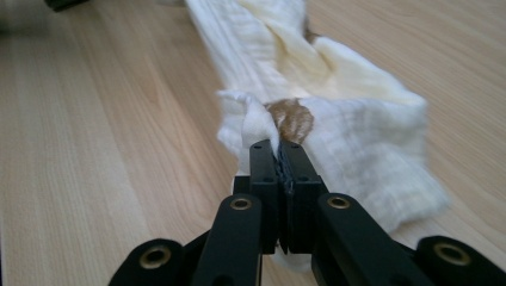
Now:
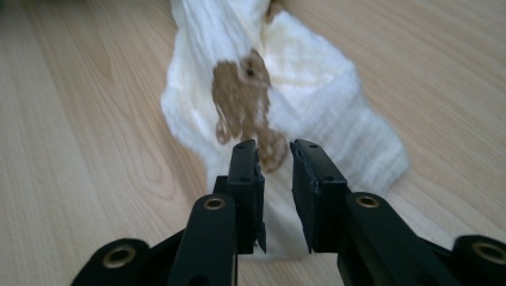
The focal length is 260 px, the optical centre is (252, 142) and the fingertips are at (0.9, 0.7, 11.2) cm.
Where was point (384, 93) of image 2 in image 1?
[441, 131]
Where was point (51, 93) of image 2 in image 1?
[101, 119]
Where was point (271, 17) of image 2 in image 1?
[312, 38]
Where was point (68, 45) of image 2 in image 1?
[116, 70]
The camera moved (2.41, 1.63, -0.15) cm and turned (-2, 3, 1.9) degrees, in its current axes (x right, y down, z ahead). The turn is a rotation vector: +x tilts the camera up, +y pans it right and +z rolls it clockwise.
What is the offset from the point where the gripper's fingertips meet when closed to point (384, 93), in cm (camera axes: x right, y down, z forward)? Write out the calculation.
Same point in image 1: (441, 131)
Lens distortion: small
Corrected for the turn = (441, 131) rotated by (2, -3, -1.9) degrees = (421, 117)
Parallax in x = 421 - 384 = 37 px
Pixels from centre = 421 - 252 = 169 px
Depth = (focal length × move right - pixels from centre × move ahead) / parallax = (260 × 2.41 - 169 × (-0.15)) / 37 = (626.6 - (-25.35)) / 37 = 651.95 / 37 = 17.6 cm
Right of the camera = (x - centre x) × depth / focal length = (384 - 252) × 17.6 / 260 = 8.9 cm
Down from the camera = (y - centre y) × depth / focal length = (93 - 142) × 17.6 / 260 = -3.3 cm
From the fingertips = (right, down, depth) - fingertips = (8.9, -3.3, 17.6) - (0.9, 0.7, 11.2) = (8.0, -4.0, 6.4) cm
Would closing now pinch that exact spot? no
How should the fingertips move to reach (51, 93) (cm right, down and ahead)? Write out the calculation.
Same point in image 1: (101, 119)
Lens distortion: small
Corrected for the turn = (101, 119) rotated by (2, -3, -1.9) degrees = (81, 114)
Parallax in x = 81 - 51 = 30 px
Pixels from centre = 81 - 252 = -171 px
Depth = (focal length × move right - pixels from centre × move ahead) / parallax = (260 × 2.41 - (-171) × (-0.15)) / 30 = (626.6 - 25.65) / 30 = 600.95 / 30 = 20.0 cm
Right of the camera = (x - centre x) × depth / focal length = (51 - 252) × 20.0 / 260 = -15.5 cm
Down from the camera = (y - centre y) × depth / focal length = (93 - 142) × 20.0 / 260 = -3.8 cm
From the fingertips = (right, down, depth) - fingertips = (-15.5, -3.8, 20.0) - (0.9, 0.7, 11.2) = (-16.4, -4.5, 8.8) cm
Would closing now pinch that exact spot? no
